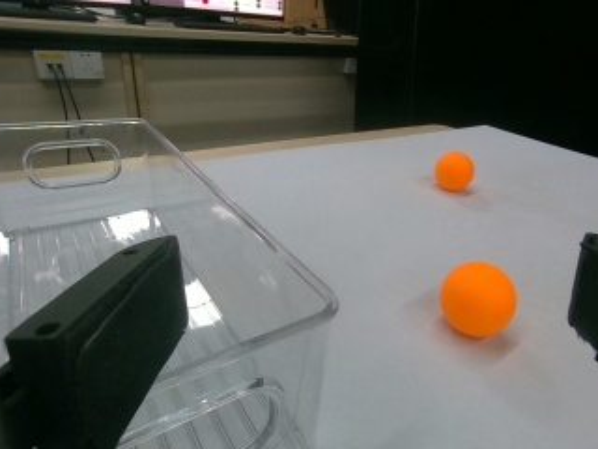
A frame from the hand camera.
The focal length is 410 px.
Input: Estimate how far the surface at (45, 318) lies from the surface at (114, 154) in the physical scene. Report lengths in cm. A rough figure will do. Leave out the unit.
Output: 28
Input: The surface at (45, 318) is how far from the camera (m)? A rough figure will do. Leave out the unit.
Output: 0.06
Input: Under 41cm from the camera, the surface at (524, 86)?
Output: no
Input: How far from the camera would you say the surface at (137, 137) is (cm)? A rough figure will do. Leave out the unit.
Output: 31
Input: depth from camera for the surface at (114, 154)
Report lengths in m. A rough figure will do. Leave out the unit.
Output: 0.31
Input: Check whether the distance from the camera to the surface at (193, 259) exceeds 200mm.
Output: yes
